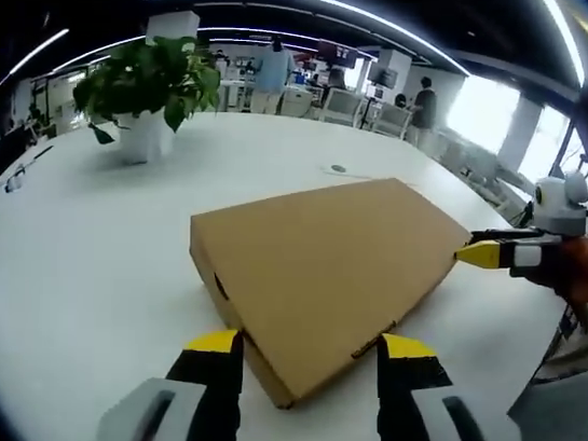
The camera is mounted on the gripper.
Question: In this picture, how far from the camera is the point at (404, 100) (cm)?
Answer: 253.5

Question: What's the depth to the point at (298, 187) (cm)?
Answer: 44.4

Question: Report the depth value at the point at (228, 338). In cm, please.
Answer: 9.8

